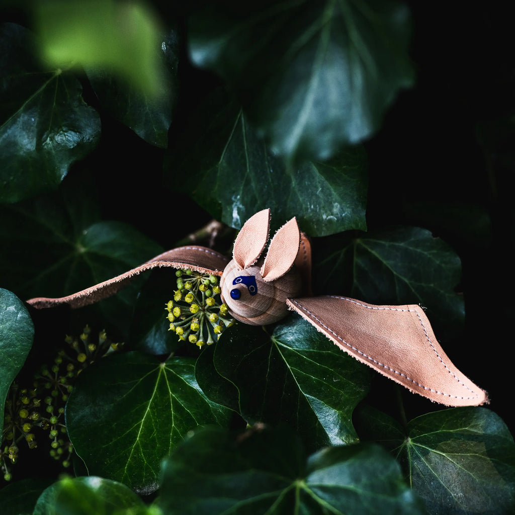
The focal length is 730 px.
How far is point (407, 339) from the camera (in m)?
0.298
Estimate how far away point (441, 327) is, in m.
0.351
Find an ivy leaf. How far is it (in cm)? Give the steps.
Position in the image: (269, 180)
Opposite edges: (173, 155), (364, 205)
Size in the image = sqrt((364 - 173)^2 + (205 - 155)^2) = 197 px
Real size ≈ 9.2 cm
Depth = focal length * real size / size in the image = 730 * 9.2 / 197 = 34.1 cm
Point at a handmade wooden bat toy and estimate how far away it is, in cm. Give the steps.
Position in the image: (327, 314)
Opposite edges: (30, 298), (485, 394)
Size in the image = sqrt((485 - 30)^2 + (394 - 298)^2) = 465 px
Real size ≈ 19.1 cm
Depth = focal length * real size / size in the image = 730 * 19.1 / 465 = 30.0 cm
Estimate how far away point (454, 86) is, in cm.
36.8
